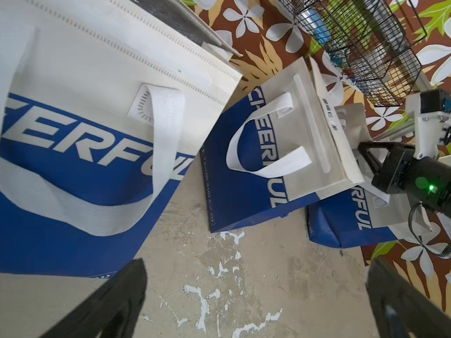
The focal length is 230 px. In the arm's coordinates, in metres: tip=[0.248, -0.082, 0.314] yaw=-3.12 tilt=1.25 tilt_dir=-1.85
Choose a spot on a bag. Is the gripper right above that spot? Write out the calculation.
Bag: pixel (271, 134)
Spot straight below the gripper: (86, 312)
Error right in the image ≈ 0.131 m
Error up in the image ≈ 0.216 m
Image right, in the arm's axes = (cos(yaw), sin(yaw)) = (cos(-3.12), sin(-3.12)) = (-1.000, -0.022)
Image up, in the arm's axes = (-sin(yaw), cos(yaw)) = (0.022, -1.000)
Move = error right × image right + error up × image up = 0.131 × (-1.000, -0.022) + 0.216 × (0.022, -1.000) = (-0.126, -0.219) m
New position = tip + move = (0.248, -0.082) + (-0.126, -0.219) = (0.122, -0.301) m
Distance to move = √((-0.126)² + (-0.219)²) = 0.253 m
Lined up (within 0.02 m)? 0.253 ≥ 0.02, so no
